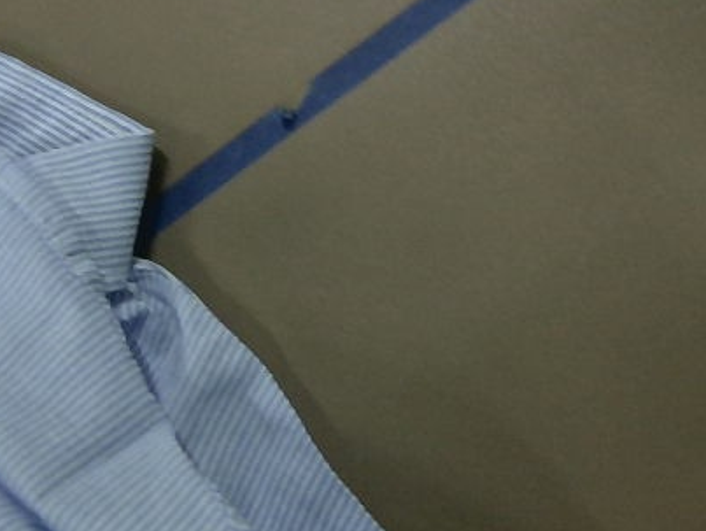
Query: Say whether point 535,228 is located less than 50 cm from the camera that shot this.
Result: Yep.
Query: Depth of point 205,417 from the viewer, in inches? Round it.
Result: Approximately 8 in.
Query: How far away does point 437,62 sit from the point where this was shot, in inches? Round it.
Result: I'd estimate 9 in.
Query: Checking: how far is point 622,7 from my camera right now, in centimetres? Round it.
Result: Somewhere near 21 cm.
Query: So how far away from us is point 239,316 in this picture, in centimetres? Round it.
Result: Looks like 22 cm.
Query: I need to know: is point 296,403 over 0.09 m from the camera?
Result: Yep.
